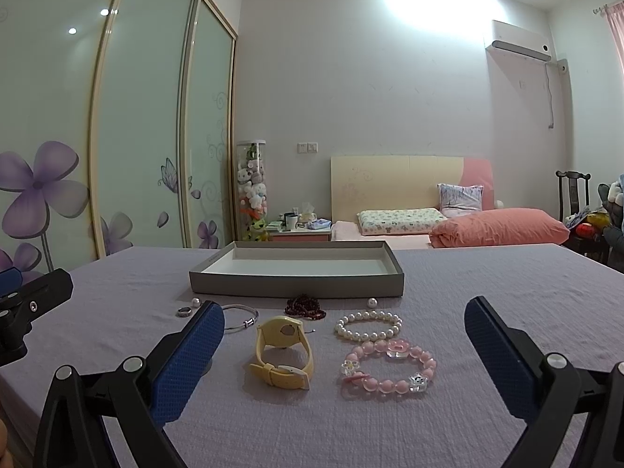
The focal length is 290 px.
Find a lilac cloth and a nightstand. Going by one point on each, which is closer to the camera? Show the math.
Lilac cloth: pixel (333, 454), depth ≈ 14.7 cm
Nightstand: pixel (304, 233), depth ≈ 219.7 cm
Comparison: 14.7 < 219.7
Closer to the camera: lilac cloth
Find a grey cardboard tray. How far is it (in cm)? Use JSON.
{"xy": [245, 261], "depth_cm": 58.0}
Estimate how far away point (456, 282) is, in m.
0.448
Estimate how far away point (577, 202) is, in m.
2.094
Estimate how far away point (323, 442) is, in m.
0.159
